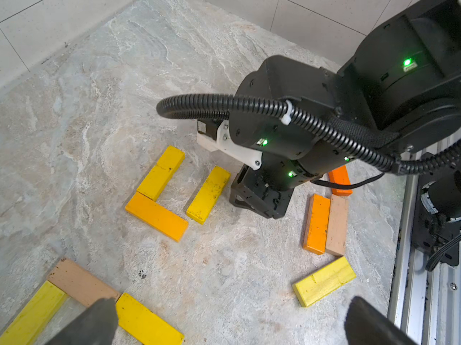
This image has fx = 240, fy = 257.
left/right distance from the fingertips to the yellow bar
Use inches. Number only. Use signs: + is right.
-3.7
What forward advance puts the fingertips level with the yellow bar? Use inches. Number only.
4.4
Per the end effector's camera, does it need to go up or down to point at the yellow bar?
down
